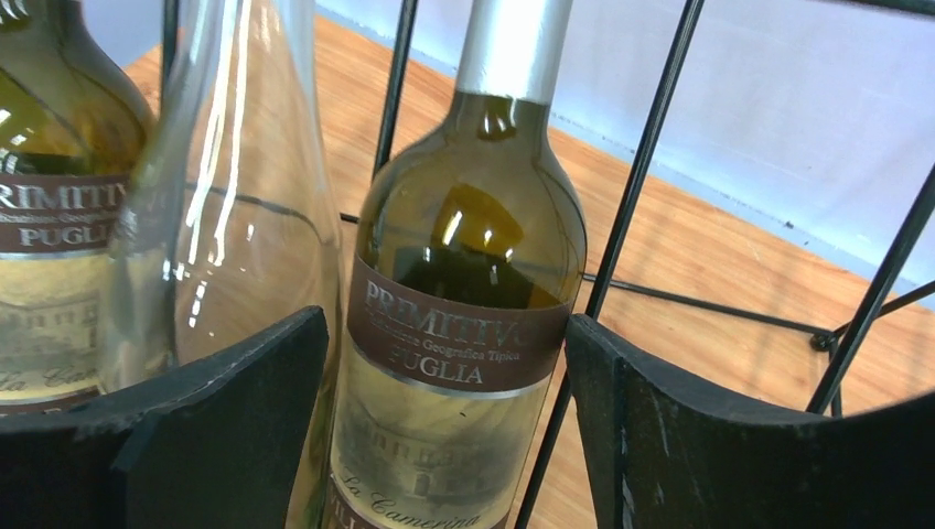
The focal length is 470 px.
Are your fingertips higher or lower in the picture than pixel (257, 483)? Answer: Higher
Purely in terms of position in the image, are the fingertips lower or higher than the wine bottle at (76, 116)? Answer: Lower
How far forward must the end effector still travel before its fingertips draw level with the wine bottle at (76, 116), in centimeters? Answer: 5.6 cm
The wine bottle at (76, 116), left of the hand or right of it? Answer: Left
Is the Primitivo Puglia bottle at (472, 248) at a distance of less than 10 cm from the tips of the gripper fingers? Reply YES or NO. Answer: YES
